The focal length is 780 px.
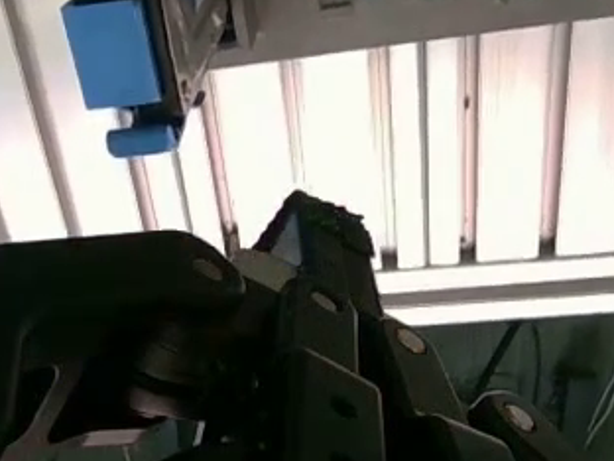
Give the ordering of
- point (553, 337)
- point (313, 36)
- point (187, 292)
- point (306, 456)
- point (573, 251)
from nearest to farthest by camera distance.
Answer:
point (306, 456) < point (187, 292) < point (313, 36) < point (573, 251) < point (553, 337)

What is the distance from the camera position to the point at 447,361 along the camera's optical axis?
146.7cm

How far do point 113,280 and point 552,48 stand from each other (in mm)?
304

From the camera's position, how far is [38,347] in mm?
88

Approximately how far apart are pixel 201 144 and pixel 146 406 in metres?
0.282

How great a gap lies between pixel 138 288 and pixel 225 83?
275mm

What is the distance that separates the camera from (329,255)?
15.0 cm

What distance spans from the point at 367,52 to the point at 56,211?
0.174m

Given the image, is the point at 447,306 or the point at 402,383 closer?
the point at 402,383

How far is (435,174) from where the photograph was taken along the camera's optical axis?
38.6 centimetres

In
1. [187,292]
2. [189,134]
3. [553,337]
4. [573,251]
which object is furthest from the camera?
[553,337]

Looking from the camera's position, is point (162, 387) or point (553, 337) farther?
point (553, 337)

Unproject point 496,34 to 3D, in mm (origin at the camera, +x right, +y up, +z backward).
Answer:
(83, 86, -355)

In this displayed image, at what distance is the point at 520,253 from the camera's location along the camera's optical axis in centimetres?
40.4

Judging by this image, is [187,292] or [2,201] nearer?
[187,292]

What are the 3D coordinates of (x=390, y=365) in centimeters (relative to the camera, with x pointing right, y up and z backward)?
(1.3, -2.1, -12.0)

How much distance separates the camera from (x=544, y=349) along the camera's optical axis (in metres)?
1.455

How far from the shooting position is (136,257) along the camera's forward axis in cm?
10.5

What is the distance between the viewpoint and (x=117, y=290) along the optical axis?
0.320ft

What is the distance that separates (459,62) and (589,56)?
2.24 inches

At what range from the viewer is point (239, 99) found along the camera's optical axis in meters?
0.368

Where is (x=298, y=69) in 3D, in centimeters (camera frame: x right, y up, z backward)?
(-0.4, 7.2, -36.2)
